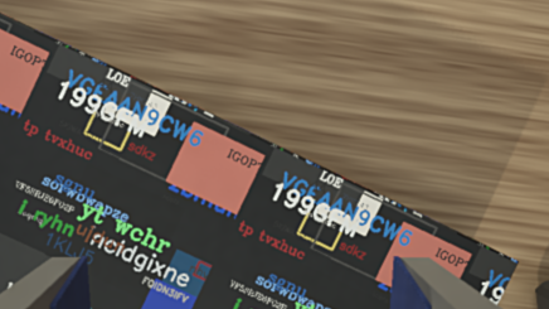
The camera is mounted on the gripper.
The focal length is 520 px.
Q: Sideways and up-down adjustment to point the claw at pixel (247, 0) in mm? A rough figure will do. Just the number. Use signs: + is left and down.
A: (-3, -67)
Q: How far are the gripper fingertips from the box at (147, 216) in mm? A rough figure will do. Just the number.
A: 76
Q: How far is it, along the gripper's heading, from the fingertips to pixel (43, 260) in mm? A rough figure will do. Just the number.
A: 63
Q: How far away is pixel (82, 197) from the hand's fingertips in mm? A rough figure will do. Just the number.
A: 88
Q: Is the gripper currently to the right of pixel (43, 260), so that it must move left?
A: yes
